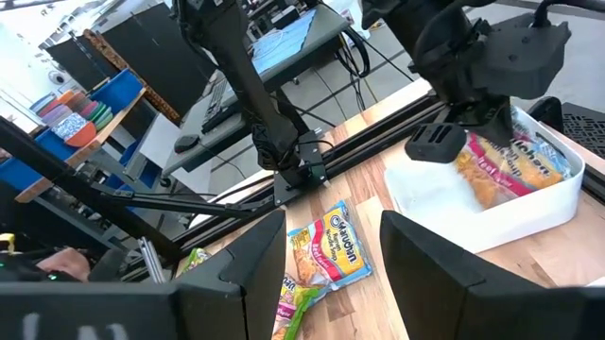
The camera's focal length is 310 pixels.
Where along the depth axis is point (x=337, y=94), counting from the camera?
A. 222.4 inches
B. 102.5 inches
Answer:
B
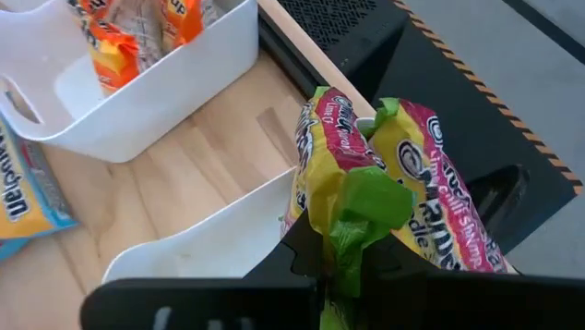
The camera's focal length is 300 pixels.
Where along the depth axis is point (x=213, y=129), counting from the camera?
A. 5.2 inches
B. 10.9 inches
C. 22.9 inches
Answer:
B
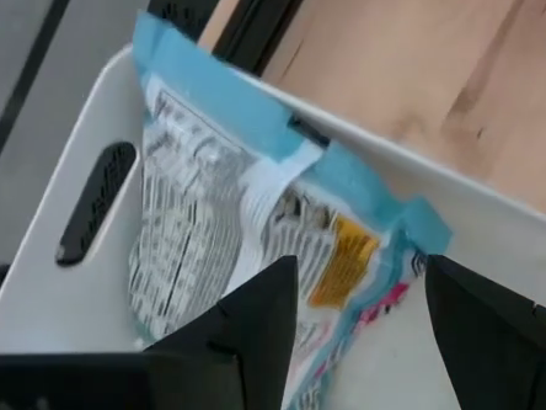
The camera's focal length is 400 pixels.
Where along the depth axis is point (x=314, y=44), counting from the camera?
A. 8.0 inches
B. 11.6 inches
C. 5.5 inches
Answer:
A
